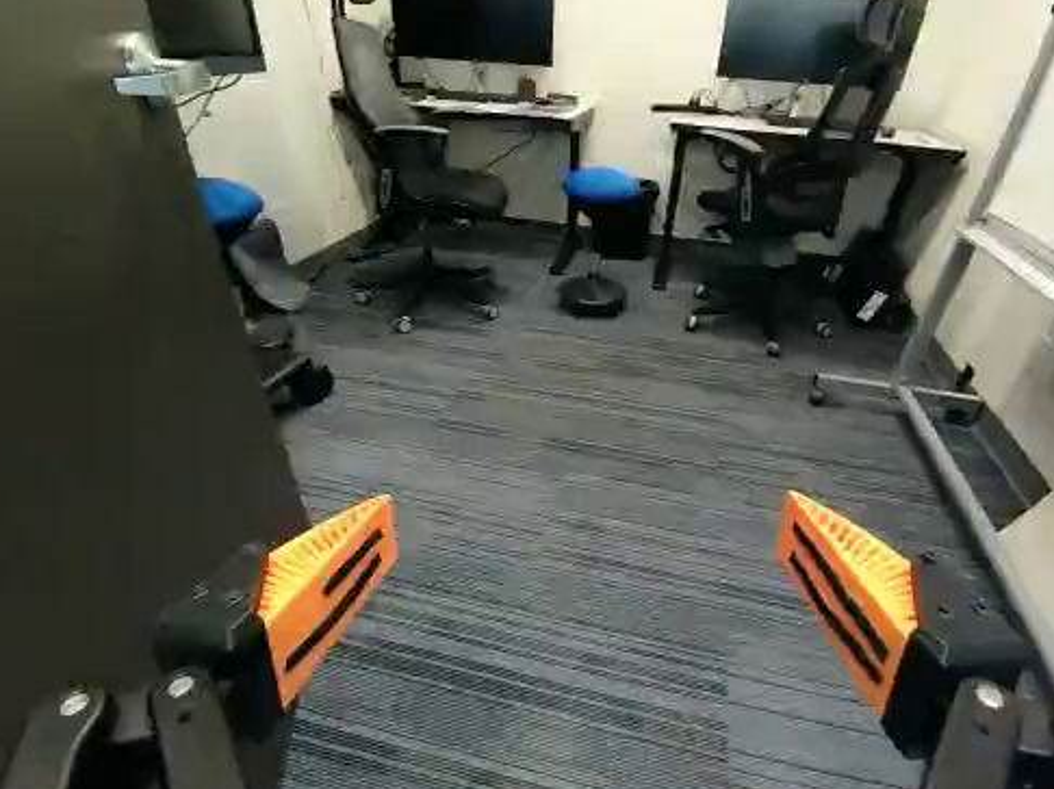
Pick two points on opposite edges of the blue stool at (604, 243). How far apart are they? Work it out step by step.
Actual size ≈ 60.9 cm
Edges: (602, 314), (608, 167)
Size in pixels = sqrt((608 - 602)^2 + (314 - 167)^2) = 147 px
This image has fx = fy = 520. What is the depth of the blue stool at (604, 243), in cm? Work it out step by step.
Depth = focal length * actual size / size in pixels = 520 * 60.9 / 147 = 215.4 cm
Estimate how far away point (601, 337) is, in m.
2.225
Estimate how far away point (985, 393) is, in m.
1.780
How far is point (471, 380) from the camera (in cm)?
189.6
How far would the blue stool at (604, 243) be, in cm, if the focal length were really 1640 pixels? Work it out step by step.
Depth = focal length * actual size / size in pixels = 1640 * 60.9 / 147 = 679.4 cm
